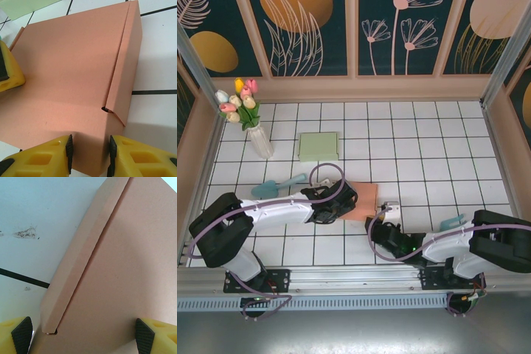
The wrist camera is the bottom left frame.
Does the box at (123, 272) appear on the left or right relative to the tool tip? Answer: right
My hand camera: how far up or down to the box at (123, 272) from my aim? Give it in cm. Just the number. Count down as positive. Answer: -3.4
